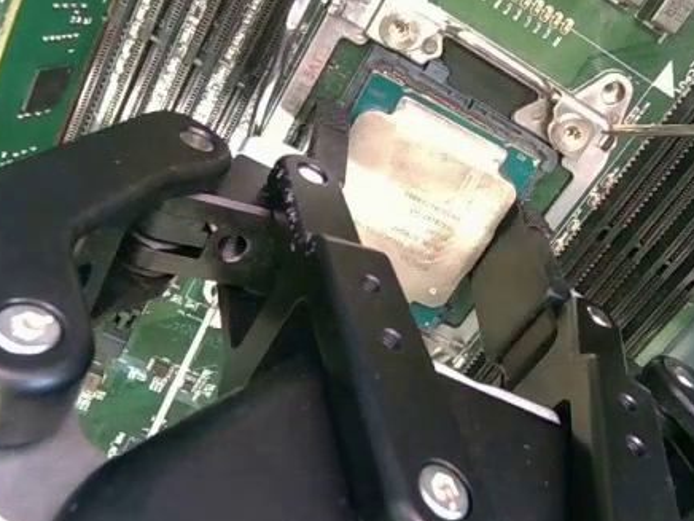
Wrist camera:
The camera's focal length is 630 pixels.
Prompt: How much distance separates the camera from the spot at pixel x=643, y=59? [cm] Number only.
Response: 13.8

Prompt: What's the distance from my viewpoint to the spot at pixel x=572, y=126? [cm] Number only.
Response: 14.0

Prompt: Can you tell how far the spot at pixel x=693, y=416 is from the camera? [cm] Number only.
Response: 10.4

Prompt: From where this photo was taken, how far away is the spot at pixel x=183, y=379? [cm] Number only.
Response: 18.5

